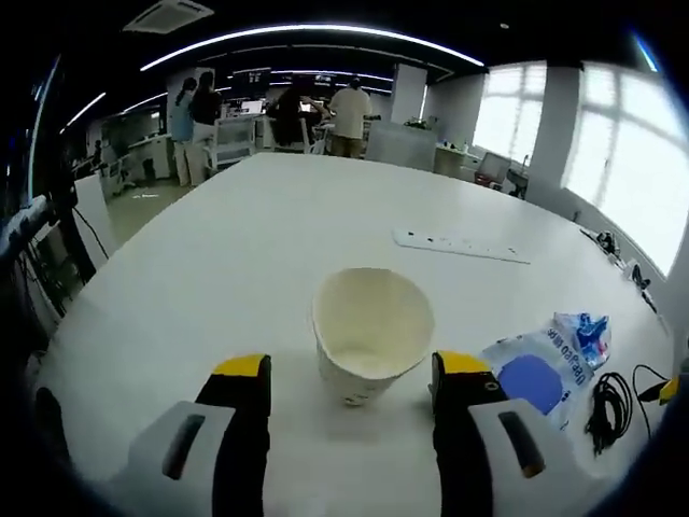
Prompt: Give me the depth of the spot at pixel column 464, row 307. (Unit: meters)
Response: 0.236

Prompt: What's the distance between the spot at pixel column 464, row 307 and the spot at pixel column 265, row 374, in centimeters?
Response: 22.4

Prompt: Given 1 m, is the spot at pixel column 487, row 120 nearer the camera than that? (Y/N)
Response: N

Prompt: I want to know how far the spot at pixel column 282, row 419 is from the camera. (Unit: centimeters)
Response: 12.1

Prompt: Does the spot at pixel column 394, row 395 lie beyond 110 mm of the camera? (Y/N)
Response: Y

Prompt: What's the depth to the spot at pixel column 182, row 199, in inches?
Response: 15.0

